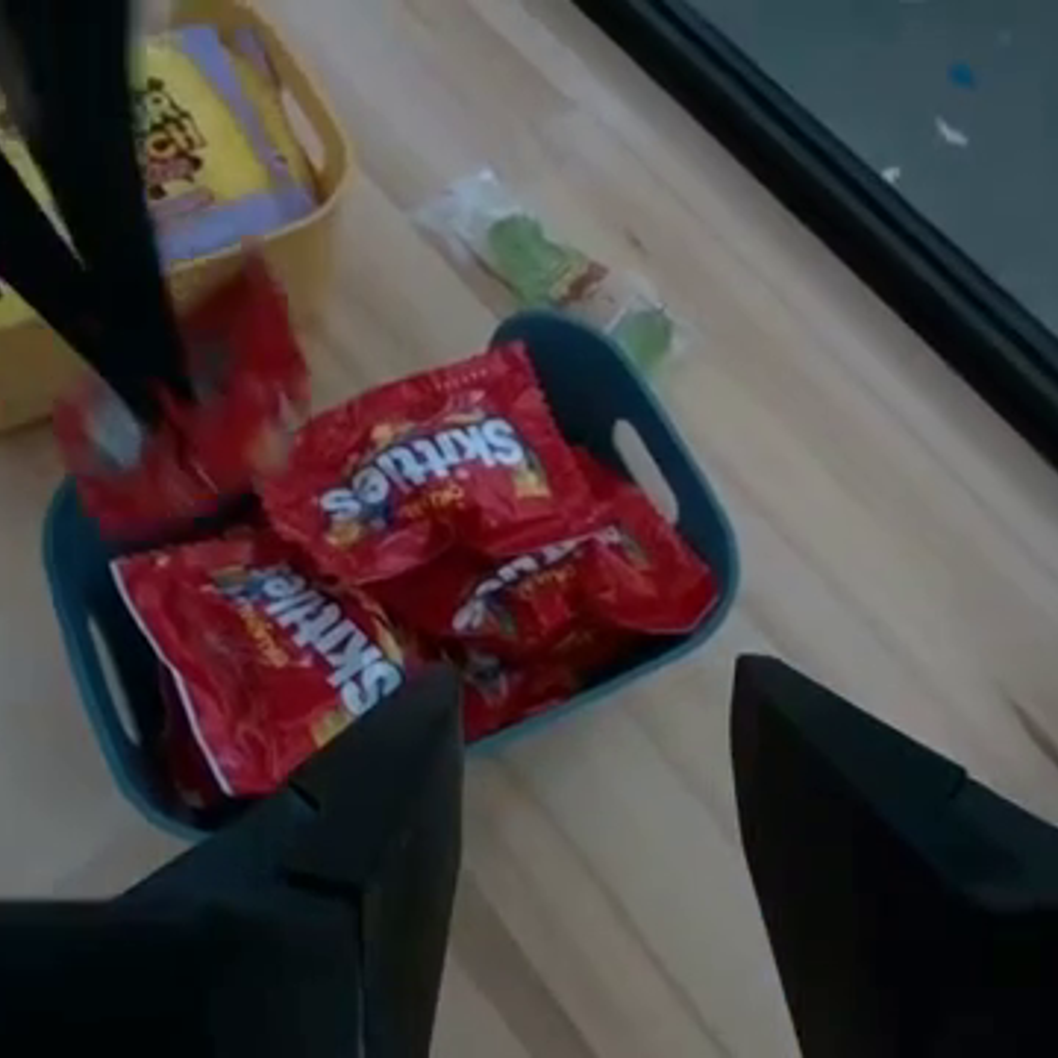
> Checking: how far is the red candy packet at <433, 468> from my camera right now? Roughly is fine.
24cm
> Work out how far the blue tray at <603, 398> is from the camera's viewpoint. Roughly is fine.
27cm
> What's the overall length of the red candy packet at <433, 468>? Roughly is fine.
8cm
